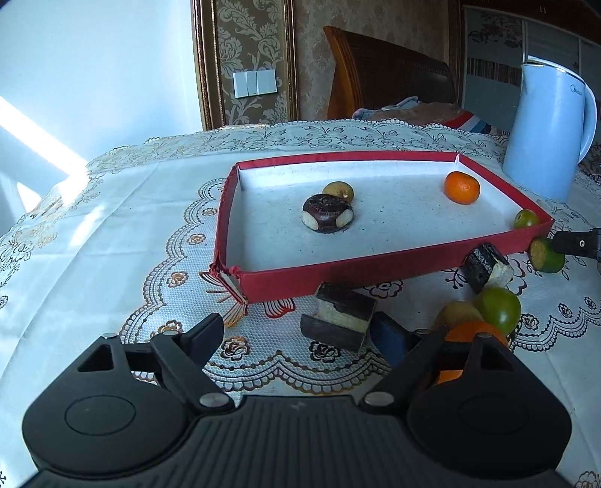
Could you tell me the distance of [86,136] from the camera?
1.950 feet

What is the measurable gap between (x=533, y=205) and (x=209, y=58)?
87.0cm

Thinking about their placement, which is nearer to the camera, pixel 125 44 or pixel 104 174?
pixel 104 174

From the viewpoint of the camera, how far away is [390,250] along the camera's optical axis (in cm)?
22.6

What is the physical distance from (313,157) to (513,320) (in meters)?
0.271

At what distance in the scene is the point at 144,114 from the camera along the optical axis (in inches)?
26.85

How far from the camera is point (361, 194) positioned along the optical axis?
30.5cm

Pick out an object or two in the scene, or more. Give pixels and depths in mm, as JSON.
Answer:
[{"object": "white wall switch panel", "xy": [254, 83], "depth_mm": 835}, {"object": "dark wooden headboard", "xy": [391, 71], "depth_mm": 1272}]

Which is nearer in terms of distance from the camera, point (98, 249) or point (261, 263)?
point (261, 263)

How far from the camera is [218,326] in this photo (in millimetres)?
128

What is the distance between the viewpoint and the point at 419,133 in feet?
1.822

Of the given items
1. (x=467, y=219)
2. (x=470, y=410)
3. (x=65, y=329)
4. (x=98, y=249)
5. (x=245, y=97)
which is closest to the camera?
(x=470, y=410)

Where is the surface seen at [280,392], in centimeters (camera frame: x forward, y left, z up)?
(13.6, 0.9, -7.6)

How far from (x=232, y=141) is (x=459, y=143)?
49.0 centimetres

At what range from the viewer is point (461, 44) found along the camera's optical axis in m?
2.147

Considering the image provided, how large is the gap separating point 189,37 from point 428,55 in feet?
6.711

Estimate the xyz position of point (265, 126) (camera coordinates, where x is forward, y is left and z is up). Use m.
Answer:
(0.592, 0.071, 0.278)

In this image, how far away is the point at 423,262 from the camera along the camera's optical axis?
0.186 m
